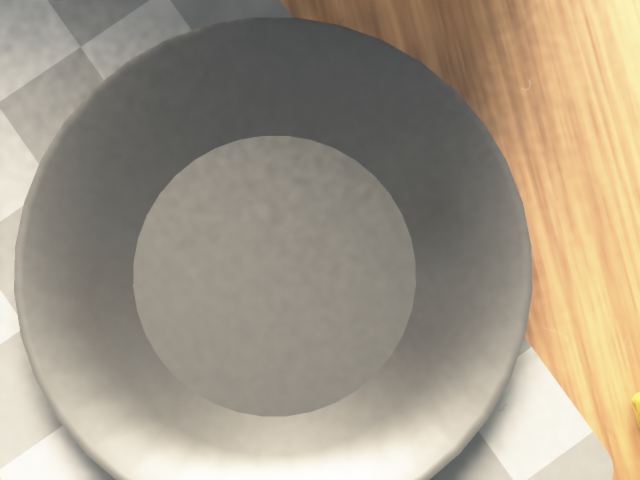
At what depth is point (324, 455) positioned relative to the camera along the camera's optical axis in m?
0.486

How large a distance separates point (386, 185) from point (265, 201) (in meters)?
0.040

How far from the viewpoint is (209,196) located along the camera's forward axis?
504mm

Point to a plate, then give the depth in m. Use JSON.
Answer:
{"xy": [273, 261], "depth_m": 0.501}

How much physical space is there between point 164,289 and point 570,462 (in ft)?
0.467

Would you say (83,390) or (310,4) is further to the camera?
(310,4)

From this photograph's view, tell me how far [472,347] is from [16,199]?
156 millimetres

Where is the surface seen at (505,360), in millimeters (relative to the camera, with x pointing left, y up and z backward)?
(-58, -38, -482)

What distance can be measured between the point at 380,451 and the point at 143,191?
4.46 inches

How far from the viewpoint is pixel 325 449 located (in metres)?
0.487

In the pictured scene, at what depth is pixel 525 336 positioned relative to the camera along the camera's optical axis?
1.655 feet

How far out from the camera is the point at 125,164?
0.498 m

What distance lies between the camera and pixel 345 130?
0.504 metres

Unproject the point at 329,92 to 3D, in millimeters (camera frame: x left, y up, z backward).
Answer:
(-3, 48, -501)

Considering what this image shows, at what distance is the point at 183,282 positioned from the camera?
500 mm

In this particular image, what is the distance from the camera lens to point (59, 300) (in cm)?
48.8
